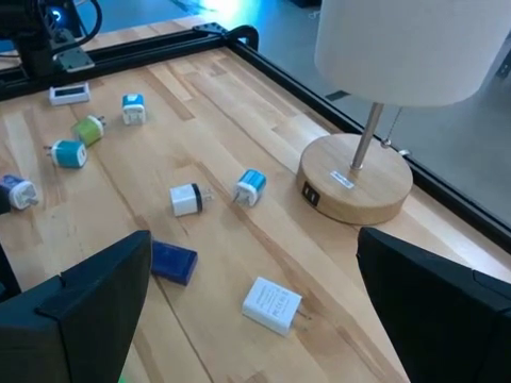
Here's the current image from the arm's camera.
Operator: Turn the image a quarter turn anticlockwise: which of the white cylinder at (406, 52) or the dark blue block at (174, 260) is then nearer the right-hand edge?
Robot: the dark blue block
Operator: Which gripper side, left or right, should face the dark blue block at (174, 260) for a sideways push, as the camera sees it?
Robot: left
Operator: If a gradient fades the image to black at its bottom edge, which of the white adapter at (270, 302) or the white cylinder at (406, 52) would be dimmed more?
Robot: the white adapter
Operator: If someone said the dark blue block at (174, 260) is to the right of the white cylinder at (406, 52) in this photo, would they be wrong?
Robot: yes
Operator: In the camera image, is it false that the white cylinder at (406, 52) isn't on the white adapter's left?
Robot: no
